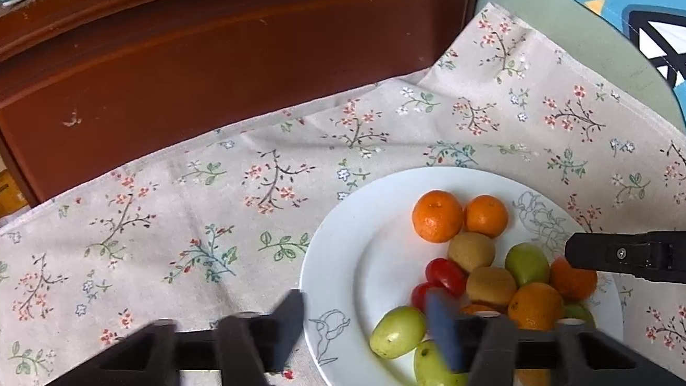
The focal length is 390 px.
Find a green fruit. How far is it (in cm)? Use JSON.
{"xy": [400, 330], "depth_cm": 18.3}
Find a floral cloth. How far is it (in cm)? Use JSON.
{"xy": [195, 233], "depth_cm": 24.4}
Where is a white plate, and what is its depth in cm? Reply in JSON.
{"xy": [366, 259], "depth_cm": 23.5}
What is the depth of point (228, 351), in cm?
8.3
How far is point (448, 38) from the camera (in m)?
0.365
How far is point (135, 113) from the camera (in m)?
0.244
